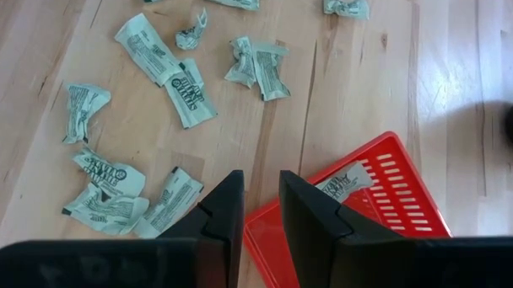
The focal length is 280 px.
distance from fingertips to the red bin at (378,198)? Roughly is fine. 20 cm
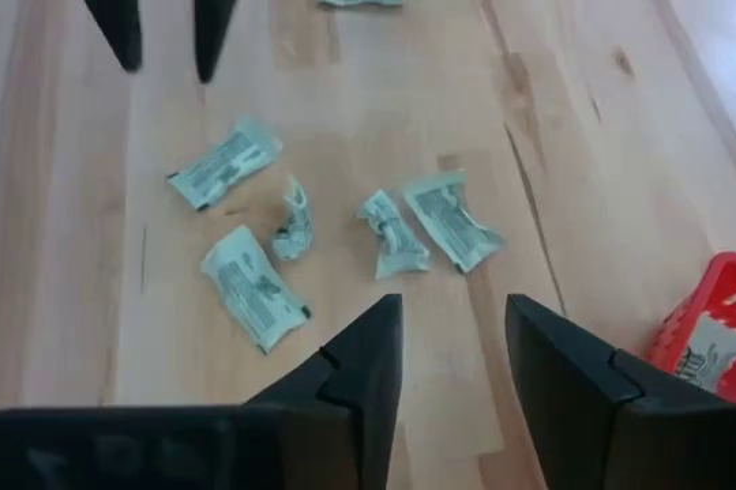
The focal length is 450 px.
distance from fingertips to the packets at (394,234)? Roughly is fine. 12 cm
